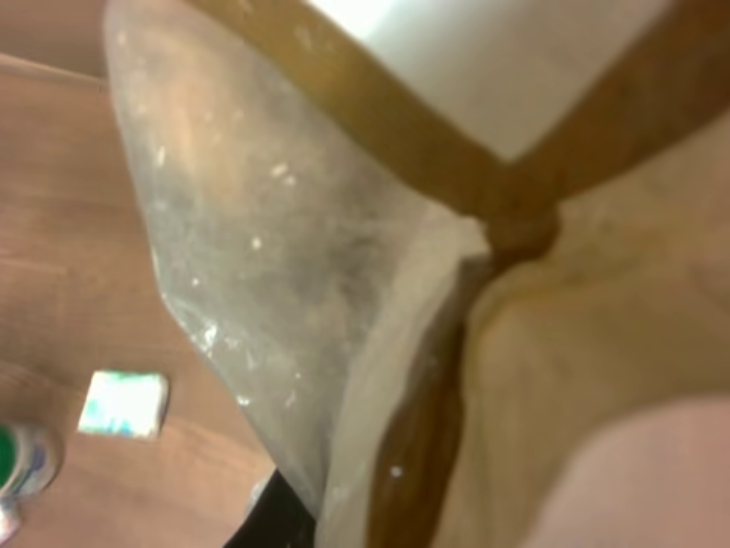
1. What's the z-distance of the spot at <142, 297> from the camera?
53.7 cm
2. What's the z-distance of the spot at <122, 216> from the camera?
57.9 cm
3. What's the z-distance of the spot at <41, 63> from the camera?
69.1 cm
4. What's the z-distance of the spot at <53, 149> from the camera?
63.2 cm
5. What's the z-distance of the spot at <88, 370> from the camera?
51.5 cm
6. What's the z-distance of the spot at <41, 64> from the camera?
69.5 cm
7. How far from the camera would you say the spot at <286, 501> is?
6.4 cm
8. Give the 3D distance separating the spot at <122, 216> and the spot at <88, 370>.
18.5 cm
